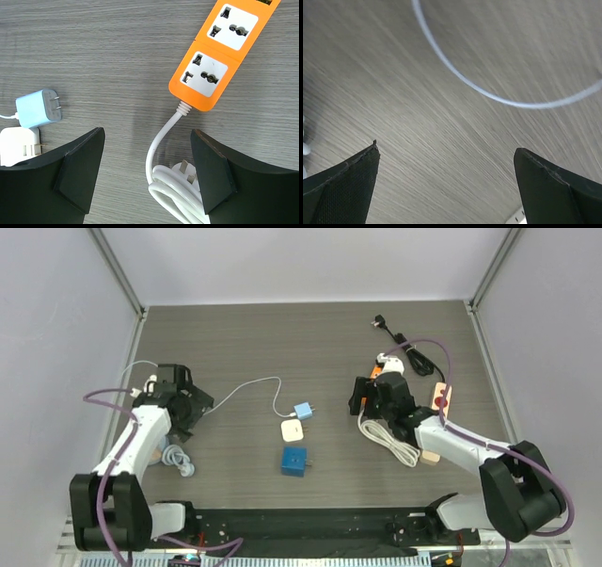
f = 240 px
I'm trying to figure out if the surface at <565, 60> or the surface at <351, 121> is closer to the camera. Which? Reply in plain English.
Looks like the surface at <351, 121>.

I'm trying to figure out if the surface at <444, 172> or the surface at <470, 29> is closer to the camera. Which? Reply in plain English.
Looks like the surface at <470, 29>.

I'm trying to figure out if the surface at <352, 131> or the surface at <507, 91> is closer to the camera. Which? Reply in plain English.
Looks like the surface at <352, 131>.

Under 500mm from the camera, the surface at <539, 128>? Answer yes or no.
yes

If I drew a straight line from the surface at <539, 128> to the surface at <470, 29>, how long would it be? Give it in mm. A rough figure will do. Reply in plain English.
Around 135mm, point to point.

